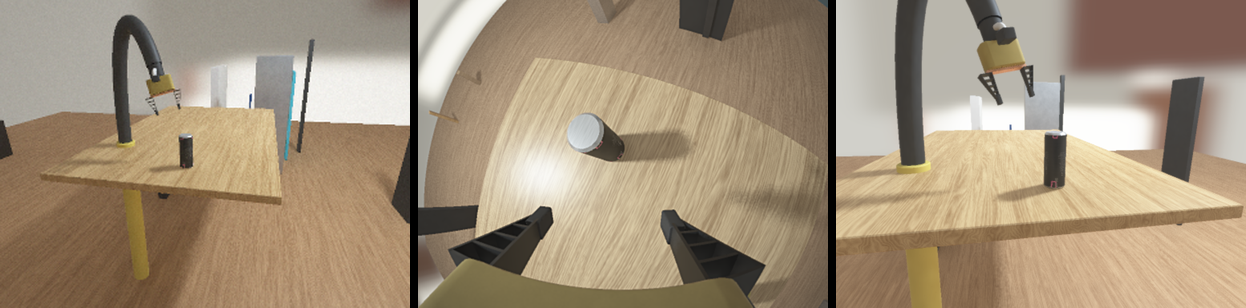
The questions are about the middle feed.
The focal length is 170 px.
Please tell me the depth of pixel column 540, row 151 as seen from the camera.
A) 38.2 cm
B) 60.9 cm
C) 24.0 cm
A
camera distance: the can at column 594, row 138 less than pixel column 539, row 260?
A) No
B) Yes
B
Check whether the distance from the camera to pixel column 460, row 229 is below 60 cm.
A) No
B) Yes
A
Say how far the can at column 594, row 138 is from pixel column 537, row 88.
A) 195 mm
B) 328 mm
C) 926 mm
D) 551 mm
B
